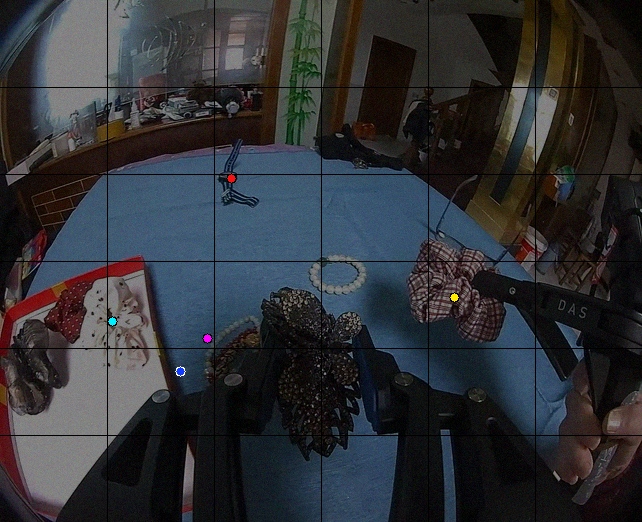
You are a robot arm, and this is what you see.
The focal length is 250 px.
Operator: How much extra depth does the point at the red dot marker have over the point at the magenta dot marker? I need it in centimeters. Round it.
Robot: 24 centimeters
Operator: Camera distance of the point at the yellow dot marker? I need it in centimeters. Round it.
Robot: 16 centimeters
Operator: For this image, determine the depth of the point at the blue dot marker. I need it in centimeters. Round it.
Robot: 18 centimeters
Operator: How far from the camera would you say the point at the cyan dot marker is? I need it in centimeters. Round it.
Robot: 16 centimeters
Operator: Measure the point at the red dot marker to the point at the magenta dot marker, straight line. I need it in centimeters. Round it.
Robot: 35 centimeters
